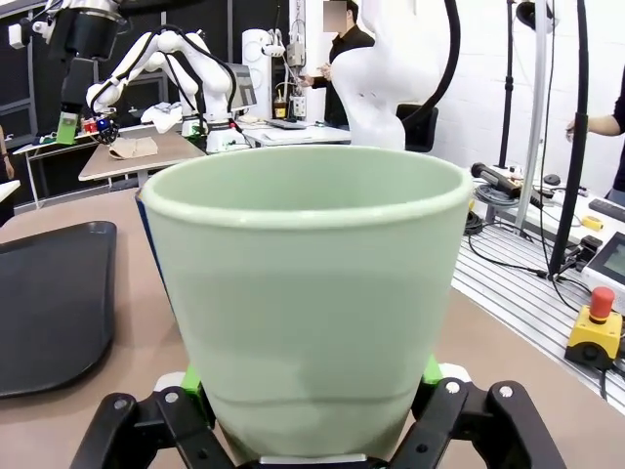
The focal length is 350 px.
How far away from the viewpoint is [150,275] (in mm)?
353

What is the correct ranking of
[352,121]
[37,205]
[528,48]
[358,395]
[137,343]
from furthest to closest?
1. [37,205]
2. [528,48]
3. [352,121]
4. [137,343]
5. [358,395]

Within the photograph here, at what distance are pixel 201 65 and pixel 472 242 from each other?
137.3 centimetres

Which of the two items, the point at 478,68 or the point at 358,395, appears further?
the point at 478,68

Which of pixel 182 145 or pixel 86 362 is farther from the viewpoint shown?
pixel 182 145

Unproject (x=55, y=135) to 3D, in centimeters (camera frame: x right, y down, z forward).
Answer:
(-292.9, -119.9, 314.8)

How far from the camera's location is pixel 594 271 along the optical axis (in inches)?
20.02

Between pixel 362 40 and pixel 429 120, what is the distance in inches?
32.80

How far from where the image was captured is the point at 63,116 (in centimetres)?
32.0

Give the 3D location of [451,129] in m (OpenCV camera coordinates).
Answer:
(1.163, -0.927, 2.700)

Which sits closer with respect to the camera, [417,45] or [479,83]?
[417,45]

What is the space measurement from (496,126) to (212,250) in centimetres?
277.2

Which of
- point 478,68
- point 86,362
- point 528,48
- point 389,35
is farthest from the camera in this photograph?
point 478,68

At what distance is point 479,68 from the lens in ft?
7.534

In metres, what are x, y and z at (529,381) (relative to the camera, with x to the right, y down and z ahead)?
(0.159, 0.103, 0.211)

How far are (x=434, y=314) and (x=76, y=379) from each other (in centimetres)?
25.2

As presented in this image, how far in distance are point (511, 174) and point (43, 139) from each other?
434.0 centimetres

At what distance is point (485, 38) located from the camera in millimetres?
2152

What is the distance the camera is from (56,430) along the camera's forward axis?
0.536 ft

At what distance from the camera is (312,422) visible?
8.0 centimetres

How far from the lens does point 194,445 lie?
0.248 feet

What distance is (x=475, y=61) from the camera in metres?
2.302

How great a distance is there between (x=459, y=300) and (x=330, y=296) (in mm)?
280
